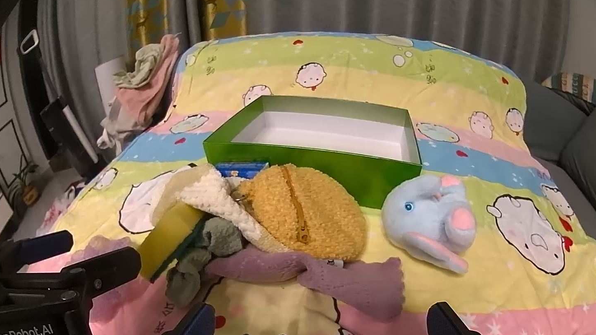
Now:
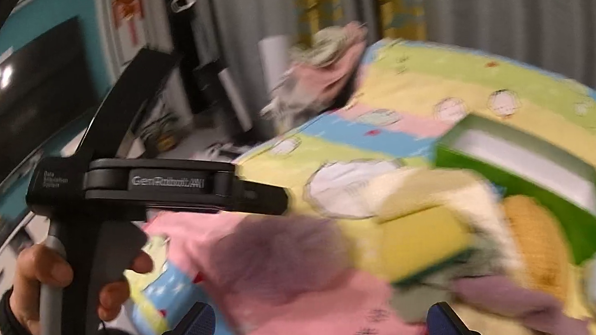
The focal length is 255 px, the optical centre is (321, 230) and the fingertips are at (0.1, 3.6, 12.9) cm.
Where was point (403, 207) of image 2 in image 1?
[160, 213]
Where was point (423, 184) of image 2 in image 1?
[172, 188]
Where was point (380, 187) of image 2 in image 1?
[154, 199]
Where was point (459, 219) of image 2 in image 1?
[197, 209]
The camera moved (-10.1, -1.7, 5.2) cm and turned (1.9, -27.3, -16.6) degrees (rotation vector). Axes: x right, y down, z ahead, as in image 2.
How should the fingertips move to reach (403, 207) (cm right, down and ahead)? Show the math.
Same point in image 1: (160, 213)
Lens distortion: too large to triangulate
Depth: about 20.6 cm
Right of the camera: about 6.9 cm
Down from the camera: about -1.9 cm
From the fingertips = (right, down, depth) - fingertips = (6.9, -1.9, 20.6) - (0.1, 3.6, 12.9) = (6.8, -5.5, 7.7) cm
Between the fingers? no
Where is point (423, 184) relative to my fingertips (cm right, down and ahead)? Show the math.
Same point in image 1: (172, 188)
Lens distortion: too large to triangulate
Depth: about 19.9 cm
Right of the camera: about 8.6 cm
Down from the camera: about -3.9 cm
From the fingertips = (right, down, depth) - fingertips = (8.6, -3.9, 19.9) - (0.1, 3.6, 12.9) = (8.5, -7.5, 7.0) cm
Between the fingers? no
